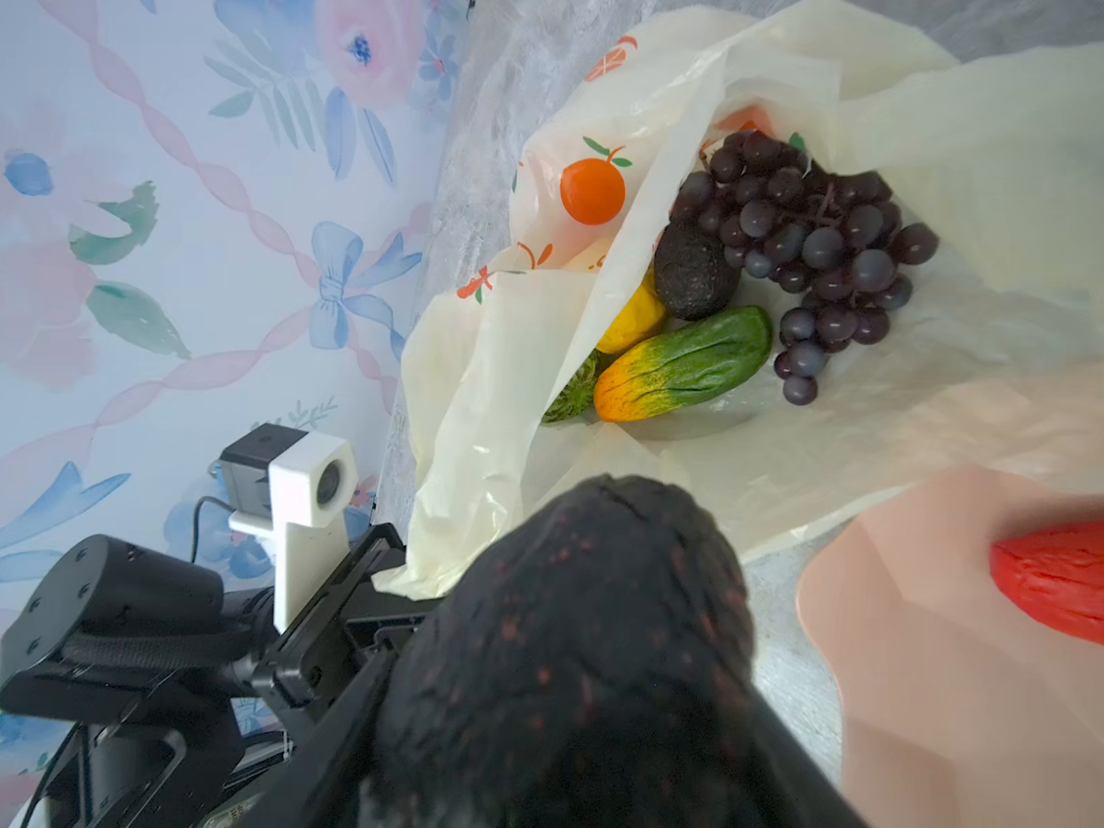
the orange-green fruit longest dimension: 0.120 m
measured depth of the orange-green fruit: 0.296 m
